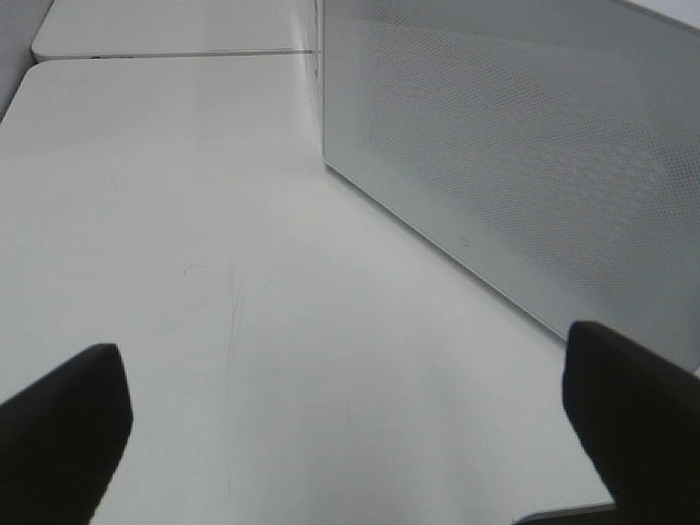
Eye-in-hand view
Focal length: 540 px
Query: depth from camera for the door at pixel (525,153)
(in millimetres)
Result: 354 mm
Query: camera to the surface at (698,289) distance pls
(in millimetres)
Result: 310 mm
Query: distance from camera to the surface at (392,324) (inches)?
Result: 17.2 in
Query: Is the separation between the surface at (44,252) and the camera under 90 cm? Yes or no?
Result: yes
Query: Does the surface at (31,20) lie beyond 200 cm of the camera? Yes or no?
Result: no
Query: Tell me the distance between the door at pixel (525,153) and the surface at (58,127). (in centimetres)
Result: 49.4 cm
